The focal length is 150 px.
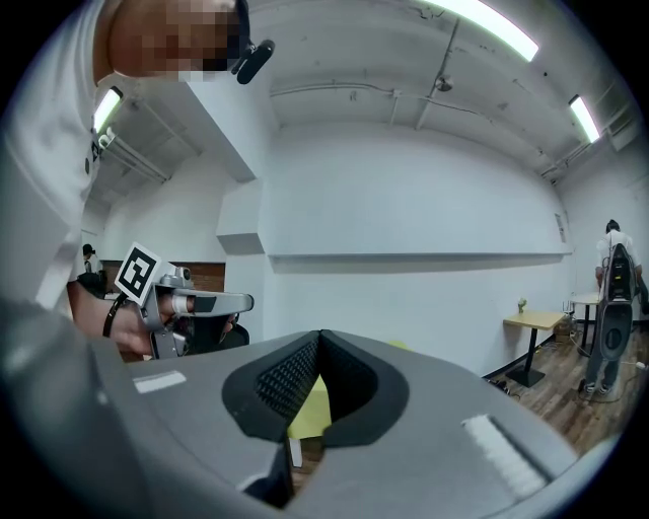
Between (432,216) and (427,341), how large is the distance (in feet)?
3.609

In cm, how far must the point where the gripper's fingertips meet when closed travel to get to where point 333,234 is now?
112.3

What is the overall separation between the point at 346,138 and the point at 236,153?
1.115 m

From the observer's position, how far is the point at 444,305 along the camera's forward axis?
1143mm

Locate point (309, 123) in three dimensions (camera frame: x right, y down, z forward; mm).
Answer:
(-180, -1597, 1480)

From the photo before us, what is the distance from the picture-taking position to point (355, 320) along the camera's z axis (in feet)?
4.000

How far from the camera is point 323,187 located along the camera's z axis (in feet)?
4.232

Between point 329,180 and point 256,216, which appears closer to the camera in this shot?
point 256,216

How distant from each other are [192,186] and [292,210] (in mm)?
1620

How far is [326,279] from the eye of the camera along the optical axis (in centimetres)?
130.6

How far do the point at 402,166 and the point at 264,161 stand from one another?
4.335 ft

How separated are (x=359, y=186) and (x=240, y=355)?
4.641ft

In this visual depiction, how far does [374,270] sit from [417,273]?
1.277 feet

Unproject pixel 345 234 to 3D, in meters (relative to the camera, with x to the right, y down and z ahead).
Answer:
(0.161, -0.176, 1.193)

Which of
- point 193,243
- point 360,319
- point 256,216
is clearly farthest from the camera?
point 193,243

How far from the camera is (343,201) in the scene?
4.089 ft

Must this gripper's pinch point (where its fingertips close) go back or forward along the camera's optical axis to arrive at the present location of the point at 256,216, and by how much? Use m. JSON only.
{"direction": "forward", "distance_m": 0.999}

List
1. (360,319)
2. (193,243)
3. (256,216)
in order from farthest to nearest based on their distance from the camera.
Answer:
(193,243), (360,319), (256,216)

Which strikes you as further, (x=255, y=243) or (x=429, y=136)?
(x=429, y=136)

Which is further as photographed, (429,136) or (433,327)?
(429,136)

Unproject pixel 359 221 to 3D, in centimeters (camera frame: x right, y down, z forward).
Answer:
(27.9, -28.7, 120.2)

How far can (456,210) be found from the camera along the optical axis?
1132 millimetres

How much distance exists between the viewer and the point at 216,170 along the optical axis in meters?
1.546

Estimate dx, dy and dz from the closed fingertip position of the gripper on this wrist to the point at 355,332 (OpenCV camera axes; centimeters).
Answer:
(26.4, 58.9, 109.4)

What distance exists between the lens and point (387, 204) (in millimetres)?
1205

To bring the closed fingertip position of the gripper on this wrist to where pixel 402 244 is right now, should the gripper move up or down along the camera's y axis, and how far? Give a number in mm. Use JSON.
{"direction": "up", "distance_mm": 149}

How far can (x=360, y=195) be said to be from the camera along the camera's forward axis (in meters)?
1.242
